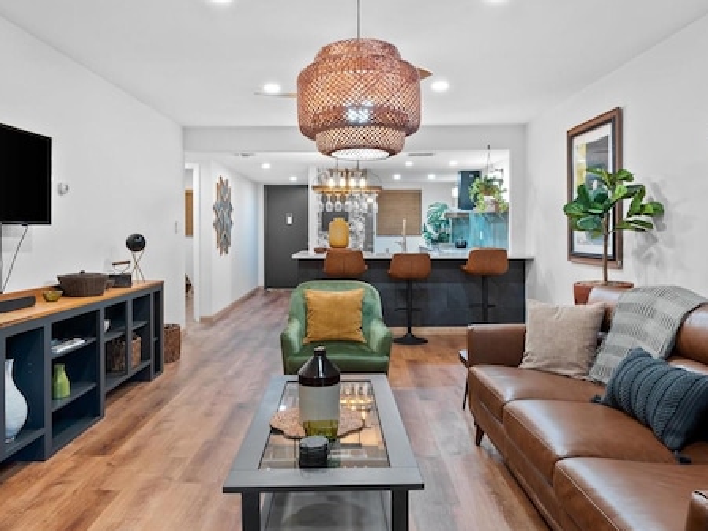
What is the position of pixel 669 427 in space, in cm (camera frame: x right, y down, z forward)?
(117, 60, 202)

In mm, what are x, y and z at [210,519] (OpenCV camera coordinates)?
(-600, 1063, 2342)

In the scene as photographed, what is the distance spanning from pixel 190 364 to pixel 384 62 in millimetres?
3792

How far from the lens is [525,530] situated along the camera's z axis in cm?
222

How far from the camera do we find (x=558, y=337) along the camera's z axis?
118 inches

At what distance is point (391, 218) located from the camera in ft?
35.2

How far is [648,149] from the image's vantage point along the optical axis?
3762 mm

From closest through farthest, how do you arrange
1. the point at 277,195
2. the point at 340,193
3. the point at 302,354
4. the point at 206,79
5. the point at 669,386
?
the point at 669,386
the point at 302,354
the point at 206,79
the point at 340,193
the point at 277,195

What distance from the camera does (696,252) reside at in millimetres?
3262

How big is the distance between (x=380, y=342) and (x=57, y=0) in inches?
109

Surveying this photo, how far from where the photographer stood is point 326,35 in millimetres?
3456

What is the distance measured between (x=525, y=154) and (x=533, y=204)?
660 mm

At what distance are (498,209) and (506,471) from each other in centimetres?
463

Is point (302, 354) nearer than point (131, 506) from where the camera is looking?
No

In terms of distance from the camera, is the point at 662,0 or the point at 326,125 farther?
the point at 662,0

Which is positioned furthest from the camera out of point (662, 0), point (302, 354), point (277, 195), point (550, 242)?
point (277, 195)

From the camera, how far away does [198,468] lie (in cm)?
284

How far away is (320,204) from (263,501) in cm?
732

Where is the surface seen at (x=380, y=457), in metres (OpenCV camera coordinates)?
(0.09, 0.66, 1.91)

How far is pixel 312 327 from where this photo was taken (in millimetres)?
3948

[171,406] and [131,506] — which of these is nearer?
[131,506]

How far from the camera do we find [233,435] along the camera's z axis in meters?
3.29

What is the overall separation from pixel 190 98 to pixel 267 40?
6.02 feet
